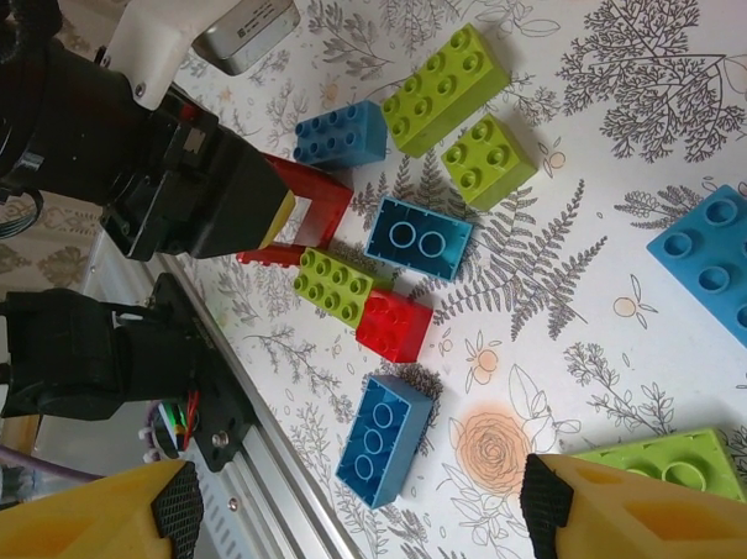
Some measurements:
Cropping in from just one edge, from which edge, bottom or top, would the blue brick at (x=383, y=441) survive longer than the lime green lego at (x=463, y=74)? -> Top.
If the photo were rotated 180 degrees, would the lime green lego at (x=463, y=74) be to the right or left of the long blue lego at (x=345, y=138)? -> Left.
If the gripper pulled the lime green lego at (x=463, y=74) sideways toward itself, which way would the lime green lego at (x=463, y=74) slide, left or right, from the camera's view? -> Left.
